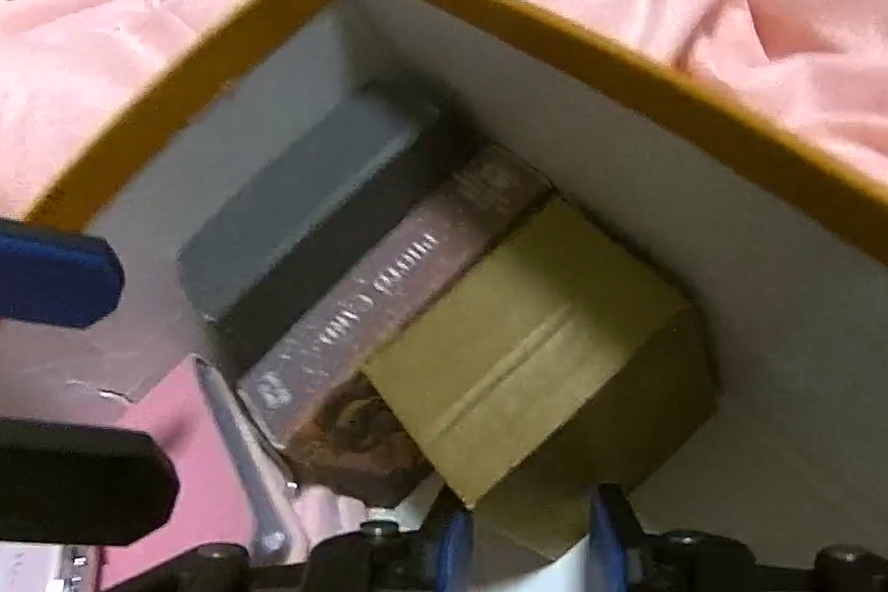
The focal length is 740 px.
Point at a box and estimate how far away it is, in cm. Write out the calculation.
Location: (558, 371)
Edge pixels: (443, 477), (664, 280)
Size in the image = √((664 − 443)² + (477 − 280)²) = 296 px
Real size ≈ 5.9 cm
Depth = focal length × real size / size in the image = 740 × 5.9 / 296 = 14.8 cm
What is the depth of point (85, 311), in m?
0.120
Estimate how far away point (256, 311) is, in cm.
16.4
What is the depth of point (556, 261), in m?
0.156
